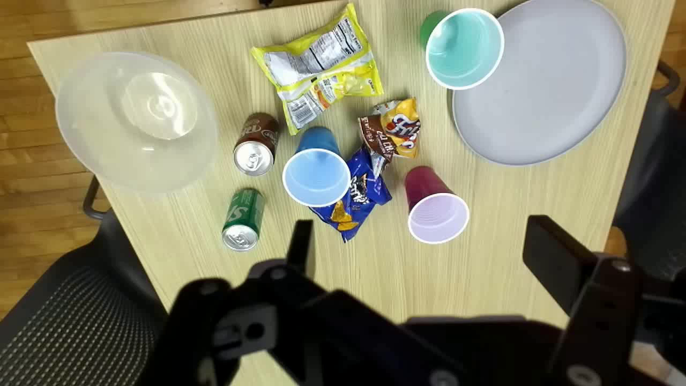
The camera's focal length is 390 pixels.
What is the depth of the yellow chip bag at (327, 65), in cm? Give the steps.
Physical size ≈ 14.2 cm
Edges: (276, 89), (369, 46)
Size in pixels = √((369 − 276)² + (89 − 46)²) = 102 px
Depth = focal length × physical size ÷ size in pixels = 390 × 14.2 ÷ 102 = 54.3 cm
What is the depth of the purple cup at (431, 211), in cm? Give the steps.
Physical size ≈ 11.5 cm
Edges: (405, 185), (456, 236)
Size in pixels = √((456 − 405)² + (236 − 185)²) = 72 px
Depth = focal length × physical size ÷ size in pixels = 390 × 11.5 ÷ 72 = 62.3 cm
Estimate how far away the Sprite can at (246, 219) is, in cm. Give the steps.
Physical size ≈ 5.3 cm
Edges: (227, 216), (260, 222)
Size in pixels = √((260 − 227)² + (222 − 216)²) = 34 px
Depth = focal length × physical size ÷ size in pixels = 390 × 5.3 ÷ 34 = 60.8 cm
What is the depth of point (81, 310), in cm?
94.0
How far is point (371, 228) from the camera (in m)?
0.739
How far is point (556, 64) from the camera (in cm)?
59.3
